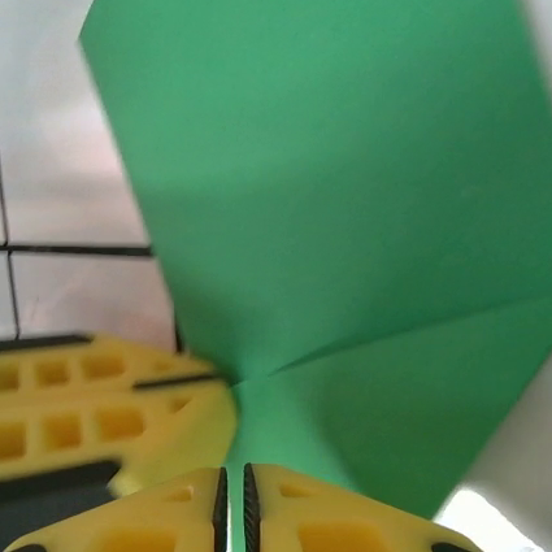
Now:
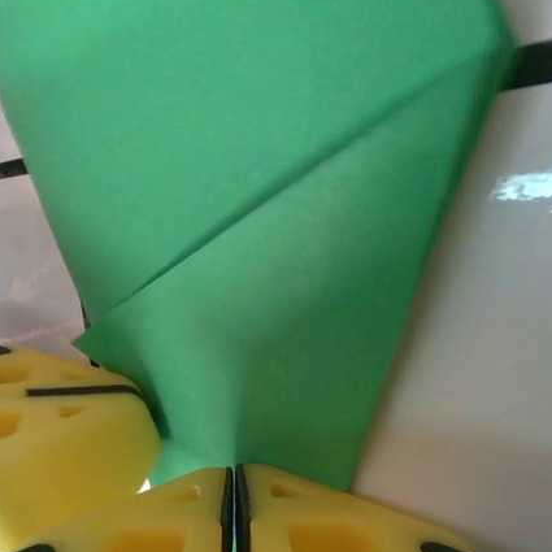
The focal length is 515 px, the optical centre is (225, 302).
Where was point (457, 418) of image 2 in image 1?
[507, 489]
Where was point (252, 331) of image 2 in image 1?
[346, 412]
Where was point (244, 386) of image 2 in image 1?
[334, 452]
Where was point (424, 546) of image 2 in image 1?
on the gripper
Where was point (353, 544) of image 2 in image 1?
on the gripper
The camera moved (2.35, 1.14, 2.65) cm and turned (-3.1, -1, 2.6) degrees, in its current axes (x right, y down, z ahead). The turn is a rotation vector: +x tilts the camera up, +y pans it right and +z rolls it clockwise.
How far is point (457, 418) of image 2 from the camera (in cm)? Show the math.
In image 1: (507, 489)
Lens distortion: small
With the camera's turn undone = (507, 489) rotated by (3.1, 1, -2.6) degrees = (521, 447)
Shift in x = 521 - 457 = 64 px
Pixels from centre = 521 - 225 = 296 px
Depth = (focal length · move right - pixels from centre · move ahead) / shift = (515 · 2.35 - 296 · 2.65) / 64 = (1210.25 - 784.4) / 64 = 425.85 / 64 = 6.7 cm
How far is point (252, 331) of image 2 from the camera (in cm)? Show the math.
In image 1: (346, 412)
Lens distortion: small
With the camera's turn undone = (346, 412) rotated by (3.1, 1, -2.6) degrees = (359, 378)
Shift in x = 359 - 252 = 107 px
Pixels from centre = 359 - 225 = 134 px
Depth = (focal length · move right - pixels from centre · move ahead) / shift = (515 · 2.35 - 134 · 2.65) / 107 = (1210.25 - 355.1) / 107 = 855.15 / 107 = 8.0 cm
